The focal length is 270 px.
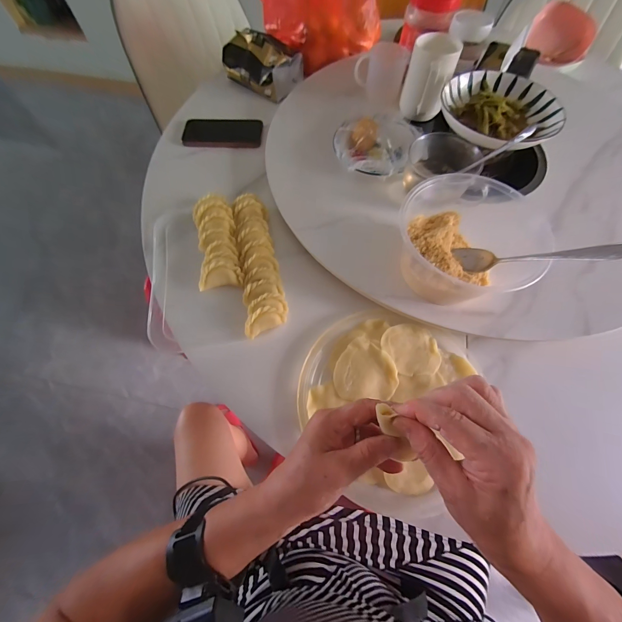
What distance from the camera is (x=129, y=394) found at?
3.706 feet

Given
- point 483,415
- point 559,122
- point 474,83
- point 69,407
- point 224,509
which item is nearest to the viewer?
point 483,415

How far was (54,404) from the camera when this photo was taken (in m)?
1.06

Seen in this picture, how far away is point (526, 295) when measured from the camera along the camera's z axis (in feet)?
1.26

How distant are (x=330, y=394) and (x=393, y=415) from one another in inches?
5.18

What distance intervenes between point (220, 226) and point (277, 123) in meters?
0.25

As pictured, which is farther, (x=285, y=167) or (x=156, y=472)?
(x=156, y=472)

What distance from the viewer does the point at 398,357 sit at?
362mm

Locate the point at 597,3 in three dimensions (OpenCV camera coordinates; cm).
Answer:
(88.1, -94.4, 84.4)

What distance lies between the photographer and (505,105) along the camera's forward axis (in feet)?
1.45

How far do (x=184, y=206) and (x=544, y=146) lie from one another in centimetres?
67.3

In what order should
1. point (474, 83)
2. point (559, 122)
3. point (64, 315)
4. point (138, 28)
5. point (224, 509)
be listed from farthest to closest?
point (64, 315)
point (138, 28)
point (474, 83)
point (559, 122)
point (224, 509)

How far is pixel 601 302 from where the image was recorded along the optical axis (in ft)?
1.23

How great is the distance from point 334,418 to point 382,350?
0.469ft

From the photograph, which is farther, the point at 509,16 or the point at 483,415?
the point at 509,16

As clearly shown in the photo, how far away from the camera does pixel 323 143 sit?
477 mm

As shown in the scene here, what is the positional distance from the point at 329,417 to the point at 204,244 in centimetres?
32.8

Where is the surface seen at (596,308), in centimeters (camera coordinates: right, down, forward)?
(38.8, -0.4, 37.3)

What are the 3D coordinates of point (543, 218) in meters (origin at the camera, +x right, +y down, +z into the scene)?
(0.379, -0.151, 0.448)

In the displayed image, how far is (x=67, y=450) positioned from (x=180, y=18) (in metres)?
1.53

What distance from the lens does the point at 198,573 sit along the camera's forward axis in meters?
0.24

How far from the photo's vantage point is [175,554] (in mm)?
240

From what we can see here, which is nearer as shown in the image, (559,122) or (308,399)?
(308,399)
